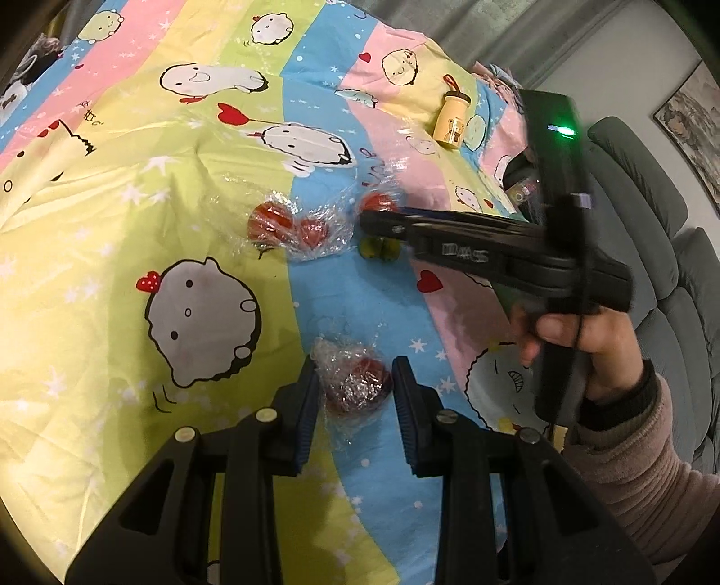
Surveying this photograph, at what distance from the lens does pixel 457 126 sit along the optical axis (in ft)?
1.647

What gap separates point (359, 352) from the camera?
12.7cm

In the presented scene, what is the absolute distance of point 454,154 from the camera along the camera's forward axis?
0.559 meters

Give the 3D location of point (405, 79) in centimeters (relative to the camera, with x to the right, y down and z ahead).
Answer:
(9.3, -44.9, 44.6)

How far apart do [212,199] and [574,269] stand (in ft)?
0.697

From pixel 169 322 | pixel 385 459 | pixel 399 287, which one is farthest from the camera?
pixel 399 287

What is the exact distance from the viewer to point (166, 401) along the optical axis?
0.292 ft

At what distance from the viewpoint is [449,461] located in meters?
0.062

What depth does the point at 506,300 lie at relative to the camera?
0.249m

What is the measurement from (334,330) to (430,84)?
1.963 ft

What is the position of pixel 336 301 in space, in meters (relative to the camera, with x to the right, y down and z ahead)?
(-0.017, 0.006, 0.191)

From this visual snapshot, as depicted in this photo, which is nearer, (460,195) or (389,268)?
(389,268)

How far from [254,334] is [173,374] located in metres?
0.056

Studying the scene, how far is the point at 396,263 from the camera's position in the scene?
24.3cm

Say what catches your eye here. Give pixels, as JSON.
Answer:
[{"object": "grey sofa", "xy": [675, 279]}]

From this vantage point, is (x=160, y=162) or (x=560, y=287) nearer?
(x=560, y=287)

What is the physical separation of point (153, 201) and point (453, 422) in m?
0.185

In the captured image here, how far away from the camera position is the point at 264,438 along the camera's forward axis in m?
0.068
